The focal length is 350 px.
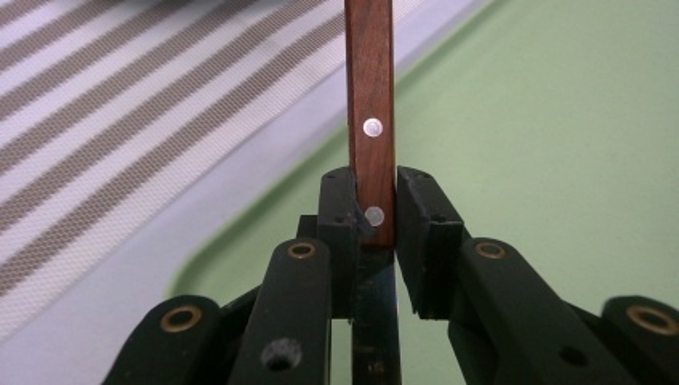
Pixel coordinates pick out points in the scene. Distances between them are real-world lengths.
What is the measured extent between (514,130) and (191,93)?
0.546ft

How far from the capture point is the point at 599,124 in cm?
18.9

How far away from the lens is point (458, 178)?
17.0 centimetres

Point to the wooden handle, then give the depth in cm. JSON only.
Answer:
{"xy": [370, 89], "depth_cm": 9.8}

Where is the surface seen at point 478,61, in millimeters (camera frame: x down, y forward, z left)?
(-72, 191, -77)

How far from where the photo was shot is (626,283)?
0.165m

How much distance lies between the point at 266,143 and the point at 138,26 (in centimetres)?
9.4

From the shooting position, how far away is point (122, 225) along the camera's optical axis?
0.492ft

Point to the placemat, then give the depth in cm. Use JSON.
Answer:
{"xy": [120, 121], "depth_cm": 16.3}

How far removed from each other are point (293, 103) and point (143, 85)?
0.243 feet

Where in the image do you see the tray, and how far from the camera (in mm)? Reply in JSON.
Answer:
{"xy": [543, 145], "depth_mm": 181}

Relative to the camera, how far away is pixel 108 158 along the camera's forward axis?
15.8 centimetres

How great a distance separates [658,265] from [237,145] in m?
0.213

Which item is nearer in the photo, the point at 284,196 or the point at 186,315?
the point at 186,315

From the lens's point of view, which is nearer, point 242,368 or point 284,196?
point 242,368

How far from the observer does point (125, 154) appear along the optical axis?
0.522ft

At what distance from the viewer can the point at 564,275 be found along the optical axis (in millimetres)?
163

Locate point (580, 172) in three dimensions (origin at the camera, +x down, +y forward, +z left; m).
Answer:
(-0.010, 0.179, -0.125)

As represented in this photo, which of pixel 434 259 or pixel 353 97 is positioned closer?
pixel 434 259

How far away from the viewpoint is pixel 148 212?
0.153 m
